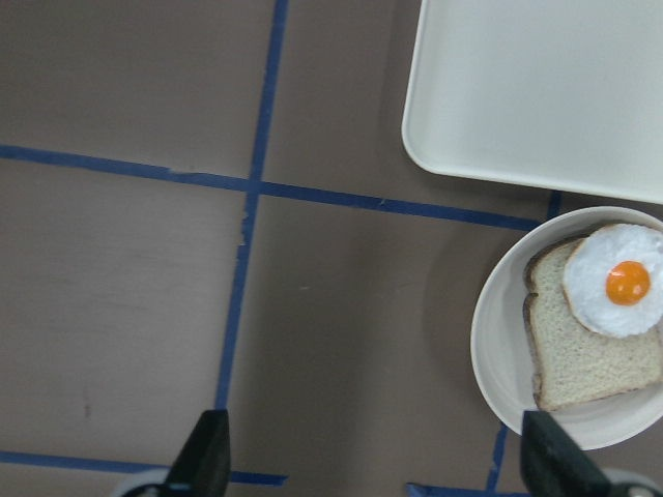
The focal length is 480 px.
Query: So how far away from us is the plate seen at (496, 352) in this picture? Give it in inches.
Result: approximately 15.5 in
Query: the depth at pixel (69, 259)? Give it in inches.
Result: approximately 14.1 in
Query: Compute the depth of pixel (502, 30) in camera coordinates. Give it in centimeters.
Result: approximately 36.5 cm
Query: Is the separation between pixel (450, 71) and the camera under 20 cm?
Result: no
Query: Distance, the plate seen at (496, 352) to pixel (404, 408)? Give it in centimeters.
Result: approximately 8.9 cm
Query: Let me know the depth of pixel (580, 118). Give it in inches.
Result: approximately 14.9 in
